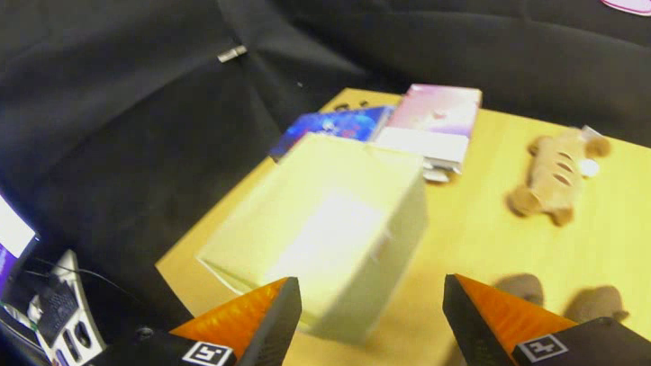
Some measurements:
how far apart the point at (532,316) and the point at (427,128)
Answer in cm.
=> 45.1cm
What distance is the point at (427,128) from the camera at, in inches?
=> 19.1in
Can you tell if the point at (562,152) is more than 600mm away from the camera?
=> no
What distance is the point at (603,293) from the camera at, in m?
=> 0.242m
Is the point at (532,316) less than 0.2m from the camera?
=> yes
